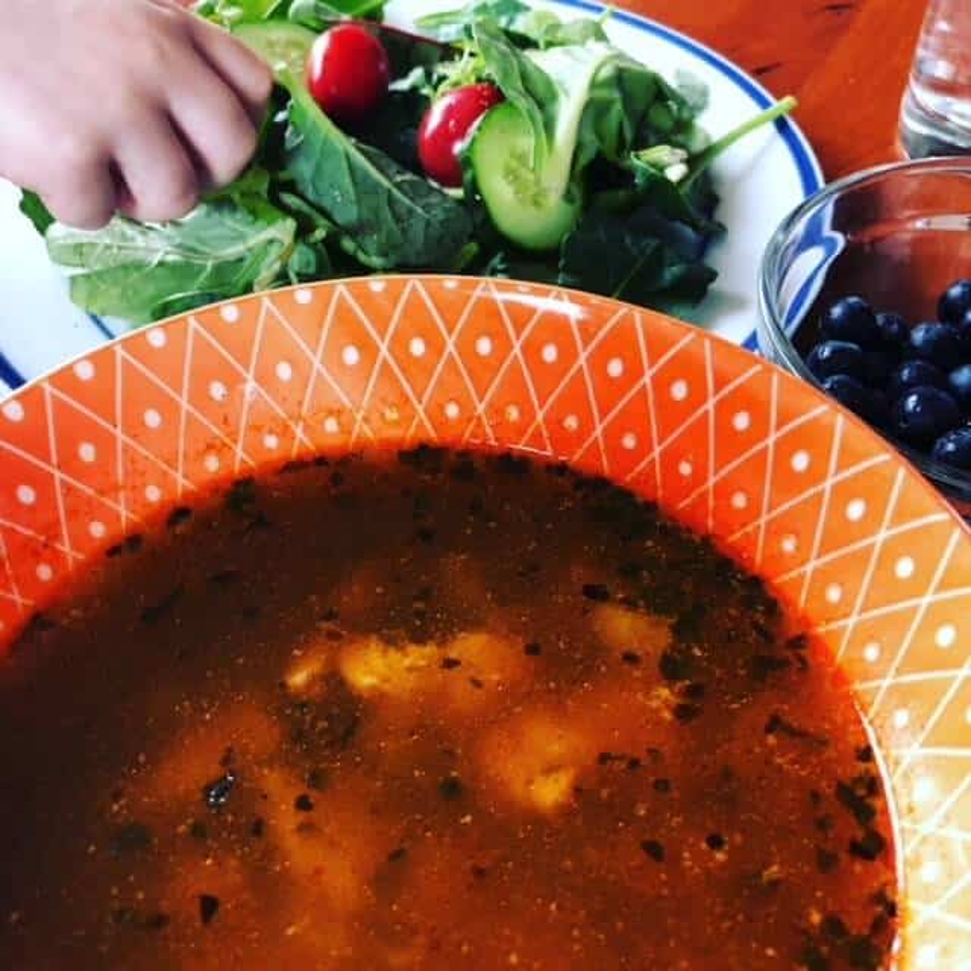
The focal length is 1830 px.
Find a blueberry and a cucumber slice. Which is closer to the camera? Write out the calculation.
Blueberry: pixel (924, 414), depth: about 39.9 cm
Cucumber slice: pixel (518, 182), depth: about 46.4 cm
Compare the depths: 39.9 < 46.4
Answer: blueberry
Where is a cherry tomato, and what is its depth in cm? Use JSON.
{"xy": [452, 129], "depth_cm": 47.4}
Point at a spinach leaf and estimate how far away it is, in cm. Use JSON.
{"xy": [175, 260], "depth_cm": 47.0}
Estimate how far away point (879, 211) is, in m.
0.442
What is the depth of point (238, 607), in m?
0.365
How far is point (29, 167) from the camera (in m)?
0.375
